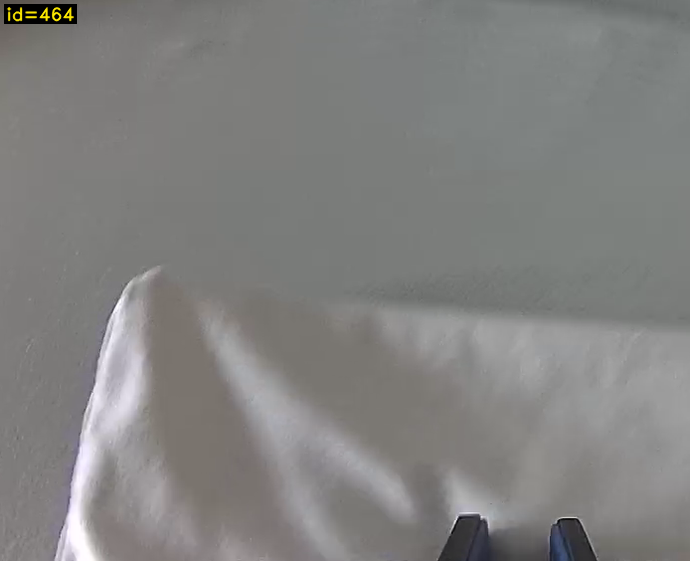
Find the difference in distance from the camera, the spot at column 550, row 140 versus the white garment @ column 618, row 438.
11.0 centimeters.
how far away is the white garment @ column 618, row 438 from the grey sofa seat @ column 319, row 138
16.8 centimeters.
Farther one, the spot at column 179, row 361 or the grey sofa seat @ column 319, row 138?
The grey sofa seat @ column 319, row 138.
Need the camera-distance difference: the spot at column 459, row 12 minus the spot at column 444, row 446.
20.3 centimeters.
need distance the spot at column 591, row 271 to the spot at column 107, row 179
18.3 centimeters.
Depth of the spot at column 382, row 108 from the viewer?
31.0 centimeters.
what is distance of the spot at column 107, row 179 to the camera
27.7 centimeters.
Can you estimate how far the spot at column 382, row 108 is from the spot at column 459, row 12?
11.3 centimeters.
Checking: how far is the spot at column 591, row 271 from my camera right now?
23.9 centimeters.
